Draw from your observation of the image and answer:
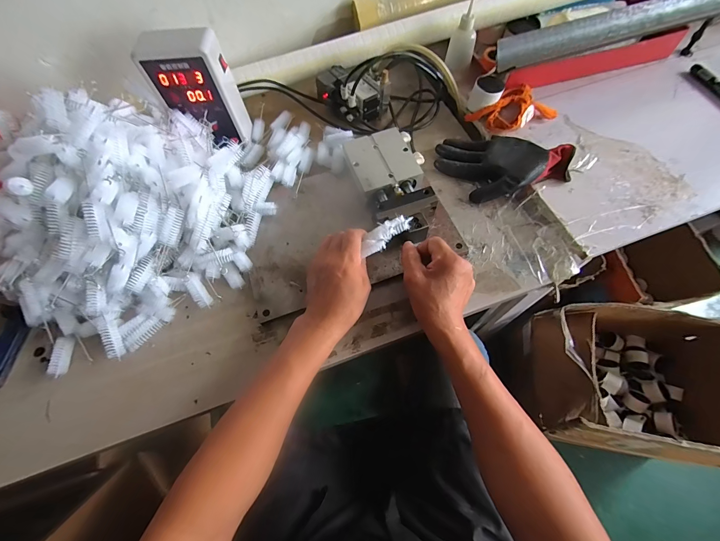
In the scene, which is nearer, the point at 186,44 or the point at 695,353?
the point at 186,44

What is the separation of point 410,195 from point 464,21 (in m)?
0.342

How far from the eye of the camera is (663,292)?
105.3 centimetres

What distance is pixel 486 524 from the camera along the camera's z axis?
0.416 m

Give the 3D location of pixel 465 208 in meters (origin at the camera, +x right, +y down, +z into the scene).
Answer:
(0.171, -0.100, 0.510)

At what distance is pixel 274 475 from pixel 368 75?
70.6 centimetres

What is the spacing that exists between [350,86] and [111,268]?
46.4cm

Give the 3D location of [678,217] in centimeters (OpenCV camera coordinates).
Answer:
(46.9, -7.8, 46.5)

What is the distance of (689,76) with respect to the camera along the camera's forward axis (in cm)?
60.0

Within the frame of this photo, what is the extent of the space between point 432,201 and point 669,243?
104.3 centimetres

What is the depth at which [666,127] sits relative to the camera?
56.8 cm

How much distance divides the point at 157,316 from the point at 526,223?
0.556 m

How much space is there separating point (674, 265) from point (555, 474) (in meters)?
1.099

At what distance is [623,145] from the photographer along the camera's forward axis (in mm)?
533

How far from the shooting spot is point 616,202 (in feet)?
1.578

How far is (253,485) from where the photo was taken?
0.327m

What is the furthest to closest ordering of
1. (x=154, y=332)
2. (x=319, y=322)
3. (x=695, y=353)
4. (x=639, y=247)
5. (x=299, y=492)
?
(x=639, y=247), (x=695, y=353), (x=299, y=492), (x=154, y=332), (x=319, y=322)

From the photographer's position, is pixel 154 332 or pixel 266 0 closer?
pixel 154 332

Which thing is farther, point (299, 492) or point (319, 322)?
point (299, 492)

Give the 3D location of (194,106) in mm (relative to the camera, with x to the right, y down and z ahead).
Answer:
(-265, -263, 507)

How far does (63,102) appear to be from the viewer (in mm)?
390

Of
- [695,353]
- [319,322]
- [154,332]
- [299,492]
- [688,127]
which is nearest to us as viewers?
[319,322]

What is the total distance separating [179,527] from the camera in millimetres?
275
